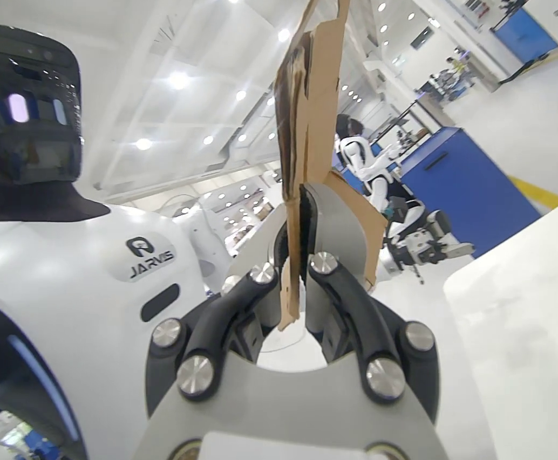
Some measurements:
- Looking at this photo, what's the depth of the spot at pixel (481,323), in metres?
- 0.520 metres
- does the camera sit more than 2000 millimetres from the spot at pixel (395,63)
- Yes
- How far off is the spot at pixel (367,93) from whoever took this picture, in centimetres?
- 589.6 centimetres
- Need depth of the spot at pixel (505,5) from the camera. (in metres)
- 3.815 metres
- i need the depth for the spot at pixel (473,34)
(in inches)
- 155.9 inches
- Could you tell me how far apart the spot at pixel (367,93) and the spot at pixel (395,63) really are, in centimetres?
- 96.4 centimetres
